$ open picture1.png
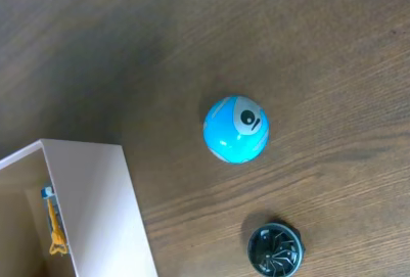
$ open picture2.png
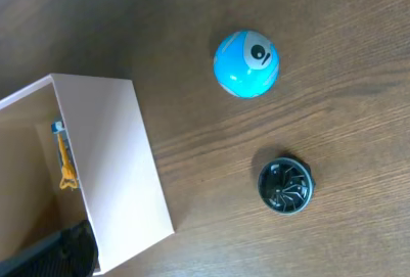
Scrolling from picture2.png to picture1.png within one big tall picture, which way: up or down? up
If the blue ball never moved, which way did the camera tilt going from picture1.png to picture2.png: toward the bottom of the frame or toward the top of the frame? toward the bottom of the frame
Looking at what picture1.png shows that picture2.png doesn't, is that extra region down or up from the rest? up
